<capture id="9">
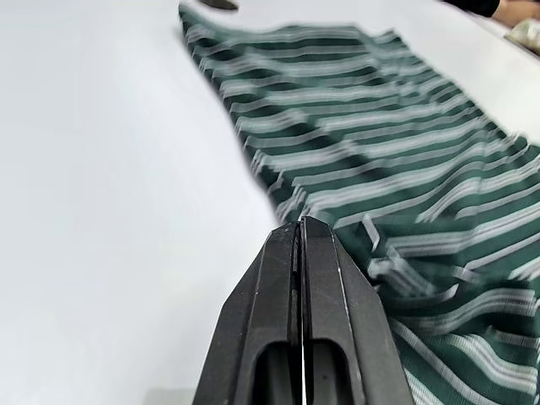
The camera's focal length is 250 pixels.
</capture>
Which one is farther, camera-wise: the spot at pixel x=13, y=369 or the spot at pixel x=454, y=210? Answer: spot at pixel x=454, y=210
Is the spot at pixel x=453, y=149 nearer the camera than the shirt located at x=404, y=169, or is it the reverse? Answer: shirt located at x=404, y=169
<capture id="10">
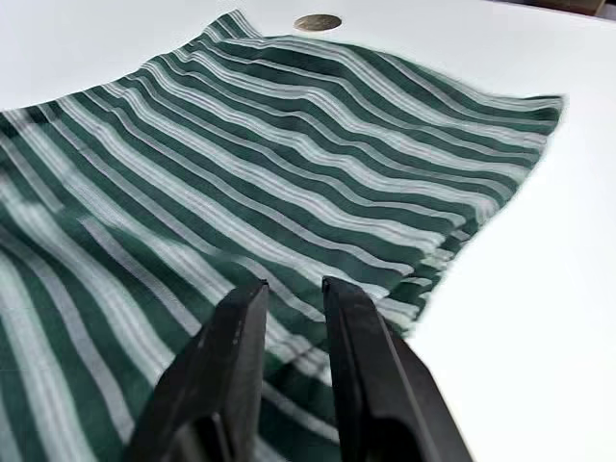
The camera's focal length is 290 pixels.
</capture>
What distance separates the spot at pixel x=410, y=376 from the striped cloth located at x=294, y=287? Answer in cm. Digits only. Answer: 8.6
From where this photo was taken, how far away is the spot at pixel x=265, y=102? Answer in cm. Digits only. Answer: 23.7
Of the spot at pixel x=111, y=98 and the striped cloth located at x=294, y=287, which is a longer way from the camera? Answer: spot at pixel x=111, y=98
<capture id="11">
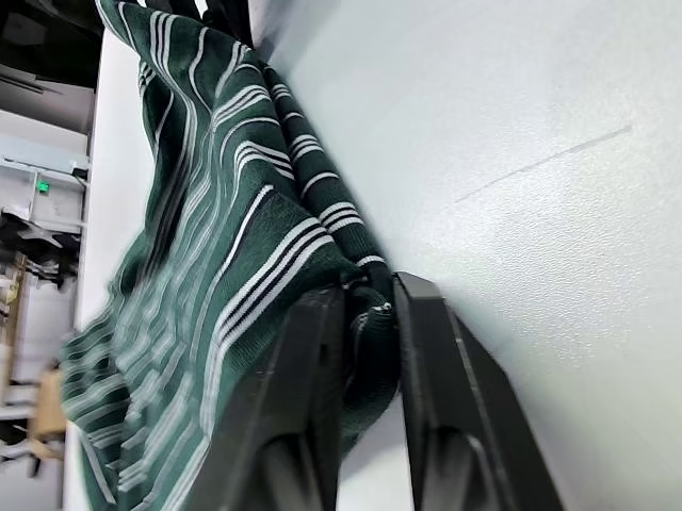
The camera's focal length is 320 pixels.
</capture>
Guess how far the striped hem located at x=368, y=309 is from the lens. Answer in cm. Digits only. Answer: 9.1
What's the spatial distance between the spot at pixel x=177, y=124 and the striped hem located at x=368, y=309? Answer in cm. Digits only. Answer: 20.8
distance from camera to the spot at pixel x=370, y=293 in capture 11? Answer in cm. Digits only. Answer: 9.4
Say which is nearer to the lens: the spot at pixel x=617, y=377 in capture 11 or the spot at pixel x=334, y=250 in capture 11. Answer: spot at pixel x=617, y=377 in capture 11
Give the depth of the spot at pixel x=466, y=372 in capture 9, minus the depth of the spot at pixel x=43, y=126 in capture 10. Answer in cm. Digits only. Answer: -11.1
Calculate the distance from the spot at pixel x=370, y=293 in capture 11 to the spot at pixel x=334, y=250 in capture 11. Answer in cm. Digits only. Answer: 1.8
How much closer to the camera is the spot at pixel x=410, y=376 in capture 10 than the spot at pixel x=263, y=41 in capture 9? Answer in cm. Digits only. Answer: 22.8
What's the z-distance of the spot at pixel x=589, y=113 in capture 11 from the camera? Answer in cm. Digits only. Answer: 7.9
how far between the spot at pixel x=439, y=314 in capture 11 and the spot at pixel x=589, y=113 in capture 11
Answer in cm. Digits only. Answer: 6.2
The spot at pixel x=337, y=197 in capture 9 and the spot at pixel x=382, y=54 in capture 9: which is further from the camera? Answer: spot at pixel x=382, y=54 in capture 9
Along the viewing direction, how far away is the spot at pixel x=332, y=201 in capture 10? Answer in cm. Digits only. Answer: 17.6
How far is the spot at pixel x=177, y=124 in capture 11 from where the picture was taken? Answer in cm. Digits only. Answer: 21.8
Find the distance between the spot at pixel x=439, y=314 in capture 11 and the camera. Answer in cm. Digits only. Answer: 7.2
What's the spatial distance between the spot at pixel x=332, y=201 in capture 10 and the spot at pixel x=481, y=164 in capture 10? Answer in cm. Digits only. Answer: 10.5
